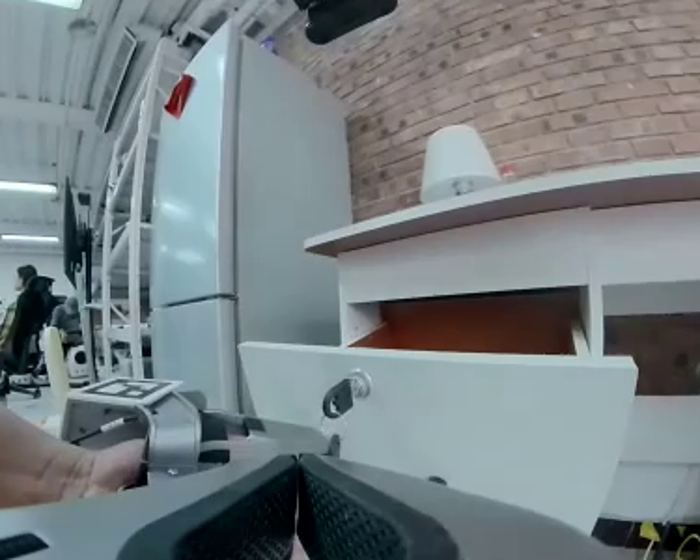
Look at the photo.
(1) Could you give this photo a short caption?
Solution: A gripper reaches toward an open white drawer with a key in its lock.
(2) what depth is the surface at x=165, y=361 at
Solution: It's about 71.3 centimetres away.
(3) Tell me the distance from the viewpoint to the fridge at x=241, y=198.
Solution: Somewhere near 62.1 centimetres.
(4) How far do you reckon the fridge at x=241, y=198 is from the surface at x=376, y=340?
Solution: approx 44.7 centimetres
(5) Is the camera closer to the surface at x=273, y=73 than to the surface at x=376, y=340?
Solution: No.
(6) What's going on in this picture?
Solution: A gripper with a hand beside it is in front of an open white drawer in a desk, with a tall fridge to the left, a brick-patterned wall behind, and people in the background at the far left.
